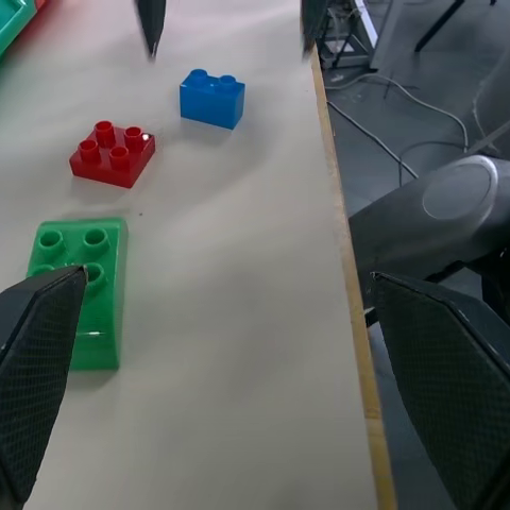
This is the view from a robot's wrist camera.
Suppose a haze effect is added that grows stronger toward the top of the picture; which of the square green brick @ 92,243 or the red block @ 114,154 looks hazier?
the red block
If one sentence says the square green brick @ 92,243 is not left of centre and another says the square green brick @ 92,243 is not right of centre, which sentence is correct, the second or the first?
the second
Going from the bottom of the image toward the top, which do you get to later: the square green brick @ 92,243 or the red block @ 114,154?
the red block
